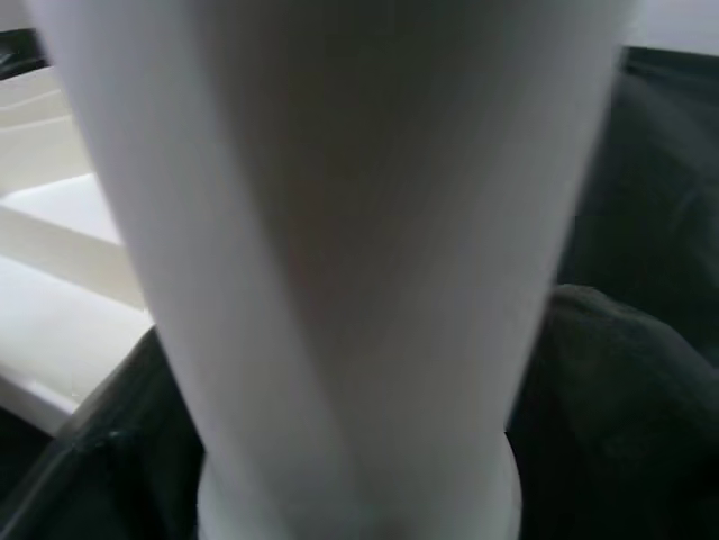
1. Tell me the distance from the camera to the surface at (x=347, y=305). Reply in plain English.
Maybe 56 millimetres.
2. Tell me the distance from the camera to the surface at (x=128, y=59). Reply in plain English.
Maybe 64 millimetres.
3. Tell me the distance from the camera to the surface at (x=453, y=47). Reply in plain English.
Maybe 45 millimetres.
4. Tell me the distance from the camera to the surface at (x=338, y=368). Reply in plain English.
Maybe 60 millimetres.
5. Tell me the distance from the camera to the surface at (x=188, y=512). Reply in plain English.
Maybe 61 millimetres.
